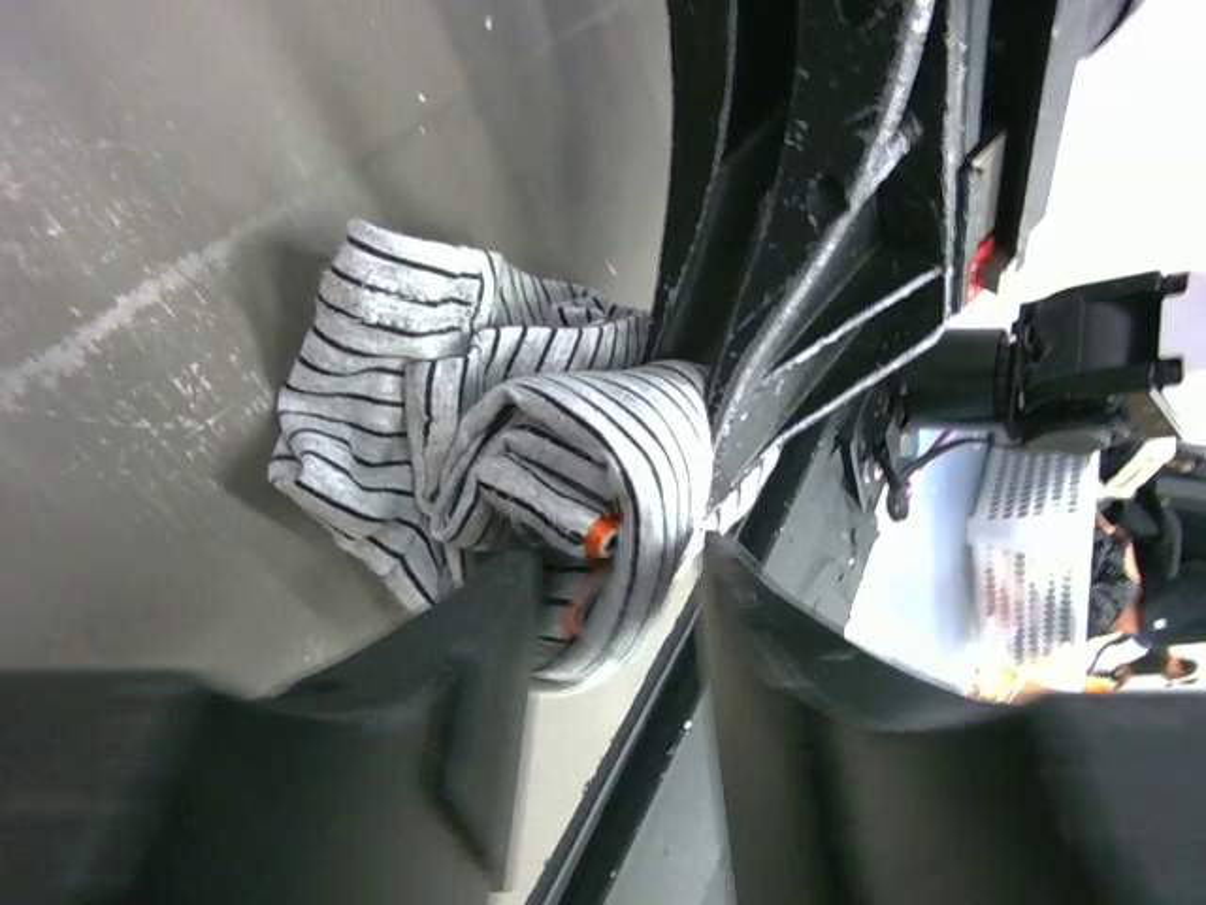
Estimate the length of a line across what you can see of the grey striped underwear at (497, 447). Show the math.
Physical size ≈ 8.3 cm
Endpoints: (301, 345), (691, 548)
Apparent size = √((691 − 301)² + (548 − 345)²) = 440 px
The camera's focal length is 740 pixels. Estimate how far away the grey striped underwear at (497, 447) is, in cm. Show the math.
Distance = focal length × physical size / apparent size = 740 × 8.3 / 440 = 14.0 cm
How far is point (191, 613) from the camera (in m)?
0.123
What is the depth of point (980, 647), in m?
0.817
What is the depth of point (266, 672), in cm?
13.6
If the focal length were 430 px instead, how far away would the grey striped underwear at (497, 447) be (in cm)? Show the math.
Distance = focal length × physical size / apparent size = 430 × 8.3 / 440 = 8.1 cm
